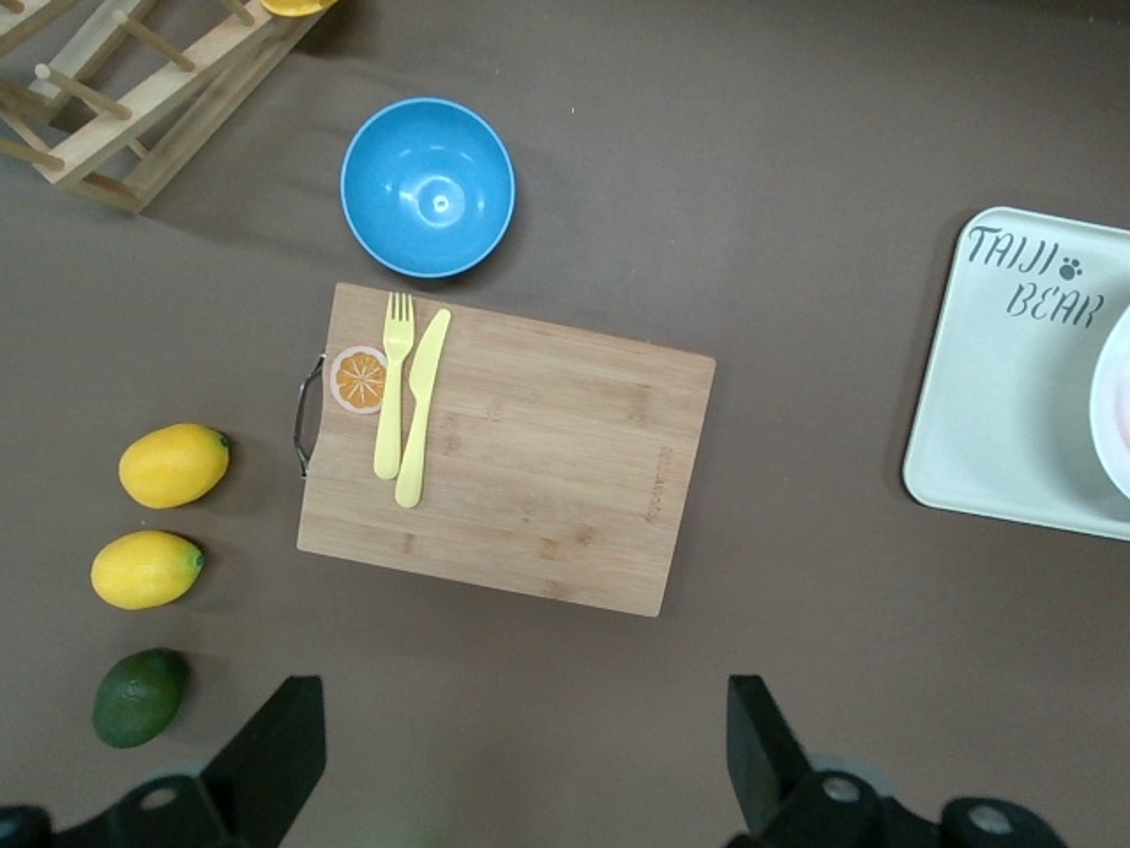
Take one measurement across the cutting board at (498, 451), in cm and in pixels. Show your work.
True size: about 32.2 cm
Edge pixels: (322, 416), (685, 489)
Apparent size = sqrt((685 - 322)^2 + (489 - 416)^2) = 370 px
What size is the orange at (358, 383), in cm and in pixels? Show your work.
True size: about 5.6 cm
Edge pixels: (358, 347), (358, 412)
Apparent size = 412 - 347 = 65 px
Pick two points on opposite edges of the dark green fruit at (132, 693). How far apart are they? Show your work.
True size: about 6.6 cm
Edge pixels: (103, 679), (174, 714)
Apparent size = sqrt((174 - 103)^2 + (714 - 679)^2) = 79 px
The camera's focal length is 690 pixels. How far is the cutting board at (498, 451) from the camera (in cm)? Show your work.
Distance = focal length * true size / apparent size = 690 * 32.2 / 370 = 60.0 cm
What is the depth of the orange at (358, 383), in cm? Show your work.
Distance = focal length * true size / apparent size = 690 * 5.6 / 65 = 59.4 cm
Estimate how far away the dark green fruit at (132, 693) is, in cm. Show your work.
Distance = focal length * true size / apparent size = 690 * 6.6 / 79 = 57.6 cm
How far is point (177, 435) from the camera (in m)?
0.562
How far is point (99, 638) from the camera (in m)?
0.625
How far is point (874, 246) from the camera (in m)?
0.592
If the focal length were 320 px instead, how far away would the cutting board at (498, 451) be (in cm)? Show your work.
Distance = focal length * true size / apparent size = 320 * 32.2 / 370 = 27.8 cm
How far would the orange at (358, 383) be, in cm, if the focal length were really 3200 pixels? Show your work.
Distance = focal length * true size / apparent size = 3200 * 5.6 / 65 = 275.7 cm
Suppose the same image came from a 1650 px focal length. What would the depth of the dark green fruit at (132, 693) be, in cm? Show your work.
Distance = focal length * true size / apparent size = 1650 * 6.6 / 79 = 137.8 cm
